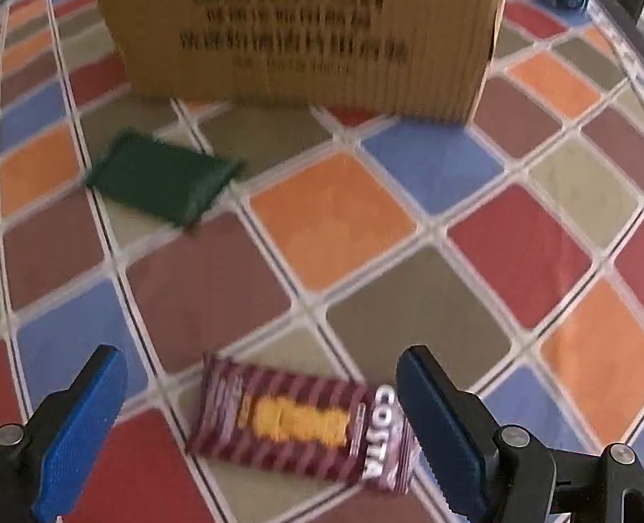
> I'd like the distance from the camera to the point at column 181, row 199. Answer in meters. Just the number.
0.213
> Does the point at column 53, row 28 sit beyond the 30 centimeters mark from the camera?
Yes.
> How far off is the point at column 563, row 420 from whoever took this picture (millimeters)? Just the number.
161
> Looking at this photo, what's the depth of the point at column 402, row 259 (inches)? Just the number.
8.0
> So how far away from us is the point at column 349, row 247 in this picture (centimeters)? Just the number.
20.7
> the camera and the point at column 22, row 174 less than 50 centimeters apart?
Yes.
